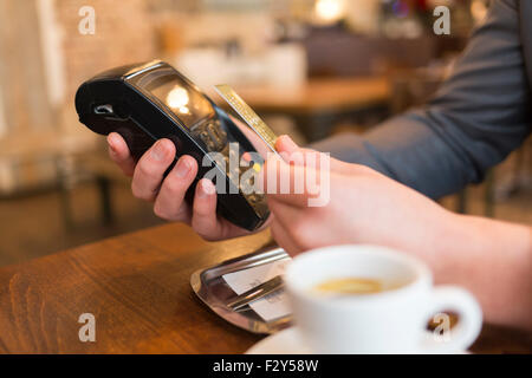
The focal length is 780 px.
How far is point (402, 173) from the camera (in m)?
0.800
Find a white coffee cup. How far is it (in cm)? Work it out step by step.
Location: (380, 307)
Edges: (287, 288), (481, 324)
Span in the image = sqrt((481 - 287)^2 + (324 - 288)^2) = 197 px
Actual span: about 11.2 cm
Distance = focal length * actual span / span in the image = 780 * 11.2 / 197 = 44.3 cm
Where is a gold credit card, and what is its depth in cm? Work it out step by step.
Location: (247, 115)
Edges: (219, 84), (277, 152)
Span in the image = sqrt((277 - 219)^2 + (152 - 84)^2) = 89 px
Actual span: about 6.6 cm
Distance = focal length * actual span / span in the image = 780 * 6.6 / 89 = 57.8 cm
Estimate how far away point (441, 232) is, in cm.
52.5
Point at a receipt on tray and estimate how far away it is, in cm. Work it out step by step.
Location: (258, 278)
Edges: (244, 269), (287, 314)
Span in the image = sqrt((287 - 244)^2 + (314 - 269)^2) = 62 px
Actual span: about 4.8 cm
Distance = focal length * actual span / span in the image = 780 * 4.8 / 62 = 60.4 cm
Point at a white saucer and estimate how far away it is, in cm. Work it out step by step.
Location: (291, 344)
Edges: (248, 349), (468, 353)
Span in the image = sqrt((468 - 248)^2 + (353 - 349)^2) = 220 px
Actual span: about 14.0 cm
Distance = focal length * actual span / span in the image = 780 * 14.0 / 220 = 49.6 cm
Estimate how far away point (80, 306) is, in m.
0.587
